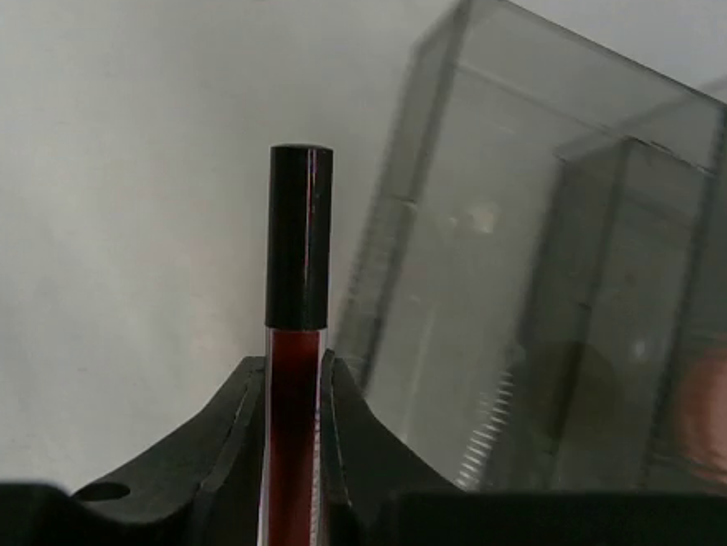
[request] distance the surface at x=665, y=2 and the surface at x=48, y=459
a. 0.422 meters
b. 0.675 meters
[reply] a. 0.422 meters
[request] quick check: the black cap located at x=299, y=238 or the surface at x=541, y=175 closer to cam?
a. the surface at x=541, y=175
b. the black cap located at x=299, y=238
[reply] b. the black cap located at x=299, y=238
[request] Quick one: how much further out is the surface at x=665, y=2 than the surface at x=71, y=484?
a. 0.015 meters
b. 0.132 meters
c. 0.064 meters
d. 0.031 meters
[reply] b. 0.132 meters
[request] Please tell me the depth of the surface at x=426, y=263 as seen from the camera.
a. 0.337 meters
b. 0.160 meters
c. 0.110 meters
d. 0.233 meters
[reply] a. 0.337 meters
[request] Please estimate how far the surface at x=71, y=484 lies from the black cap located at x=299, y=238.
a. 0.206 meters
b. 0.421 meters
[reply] a. 0.206 meters
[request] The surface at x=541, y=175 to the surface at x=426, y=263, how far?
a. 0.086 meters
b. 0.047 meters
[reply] a. 0.086 meters
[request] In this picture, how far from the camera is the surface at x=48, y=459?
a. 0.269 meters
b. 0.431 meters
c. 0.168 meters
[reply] a. 0.269 meters
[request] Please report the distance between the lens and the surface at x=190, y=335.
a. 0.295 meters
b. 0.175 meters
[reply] a. 0.295 meters
